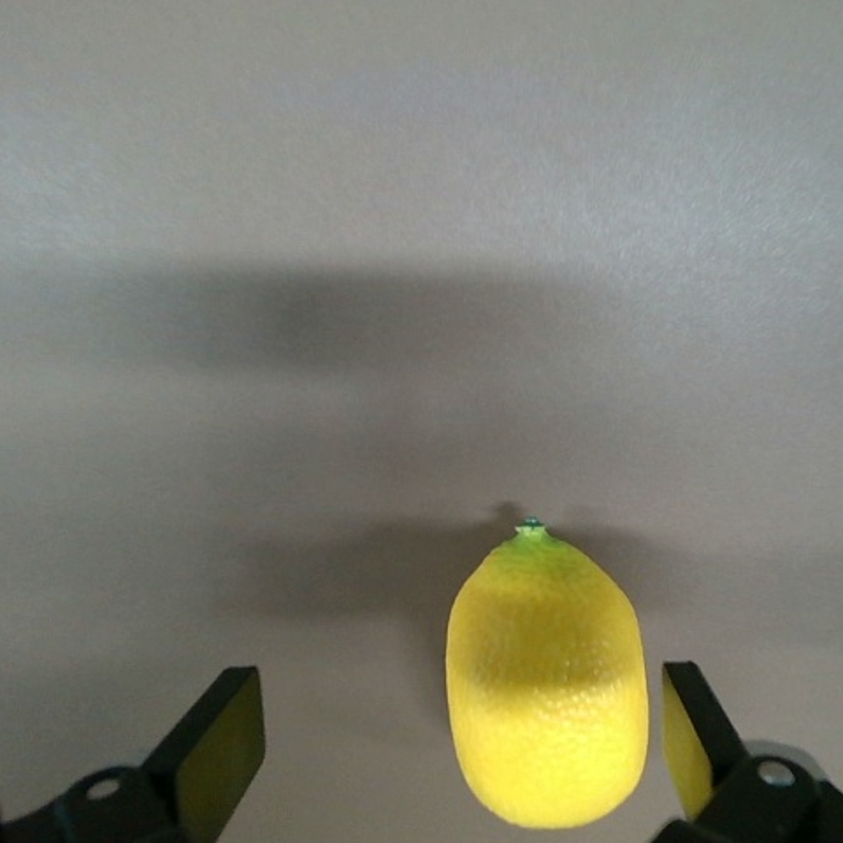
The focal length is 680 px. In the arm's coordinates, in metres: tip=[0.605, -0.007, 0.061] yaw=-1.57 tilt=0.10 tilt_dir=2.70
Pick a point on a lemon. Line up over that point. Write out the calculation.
Lemon: pixel (548, 682)
Where the gripper would land: (471, 626)
Offset right in the picture ≈ 0.021 m
Offset up in the picture ≈ -0.009 m
Picture right, in the arm's axes = (cos(yaw), sin(yaw)) = (cos(-1.57), sin(-1.57)) = (0.001, -1.000)
Picture up, in the arm's axes = (-sin(yaw), cos(yaw)) = (1.000, 0.001)
Move = offset right × picture right + offset up × picture up = 0.021 × (0.001, -1.000) + (-0.009) × (1.000, 0.001) = (-0.009, -0.021) m
Goal = tip + move = (0.605, -0.007) + (-0.009, -0.021) = (0.596, -0.028) m
Length of the move = √((-0.009)² + (-0.021)²) = 0.023 m
Lined up already (within 0.02 m)? 0.023 ≥ 0.02, so no
